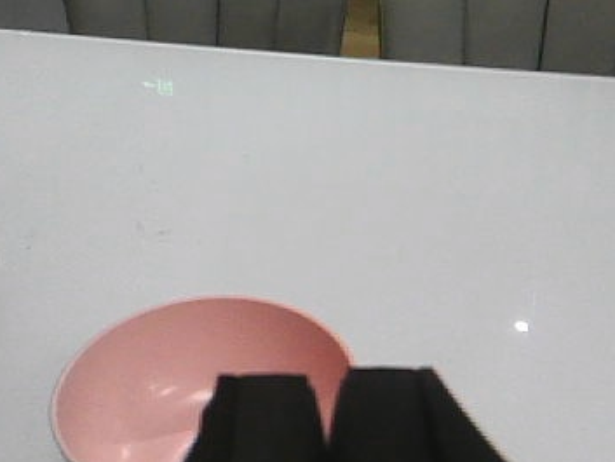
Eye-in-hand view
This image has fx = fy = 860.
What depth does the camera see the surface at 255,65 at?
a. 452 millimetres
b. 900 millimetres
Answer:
b.
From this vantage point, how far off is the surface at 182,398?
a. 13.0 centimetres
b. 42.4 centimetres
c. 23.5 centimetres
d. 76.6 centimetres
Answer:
b.
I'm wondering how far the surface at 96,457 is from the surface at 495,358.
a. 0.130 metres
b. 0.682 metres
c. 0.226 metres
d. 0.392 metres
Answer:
c.
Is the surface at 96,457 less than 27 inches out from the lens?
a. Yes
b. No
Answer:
a.
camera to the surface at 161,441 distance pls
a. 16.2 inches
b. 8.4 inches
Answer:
a.
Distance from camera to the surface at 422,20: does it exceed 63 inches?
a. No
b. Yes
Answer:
a.
